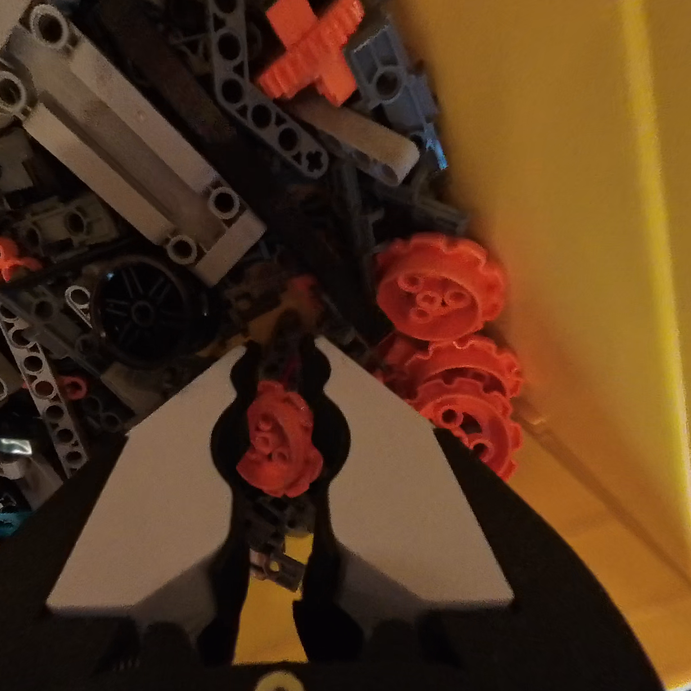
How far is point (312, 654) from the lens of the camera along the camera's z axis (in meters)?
0.116

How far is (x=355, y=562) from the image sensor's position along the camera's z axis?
0.220 ft

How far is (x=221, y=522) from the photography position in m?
0.071

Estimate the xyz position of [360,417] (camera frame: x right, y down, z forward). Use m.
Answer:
(0.002, 0.017, 0.100)

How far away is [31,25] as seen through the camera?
9.4 cm

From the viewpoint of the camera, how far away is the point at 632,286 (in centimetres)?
9.3

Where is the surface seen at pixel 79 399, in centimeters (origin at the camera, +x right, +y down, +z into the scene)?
(-8.7, 1.9, 13.3)

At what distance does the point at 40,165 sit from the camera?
0.345 feet

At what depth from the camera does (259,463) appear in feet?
0.490

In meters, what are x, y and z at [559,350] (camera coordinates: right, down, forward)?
(0.054, 0.003, 0.128)

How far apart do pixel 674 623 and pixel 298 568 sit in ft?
0.356

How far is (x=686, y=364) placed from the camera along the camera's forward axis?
90 mm

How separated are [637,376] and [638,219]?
0.037 metres

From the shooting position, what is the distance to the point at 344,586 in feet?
0.225
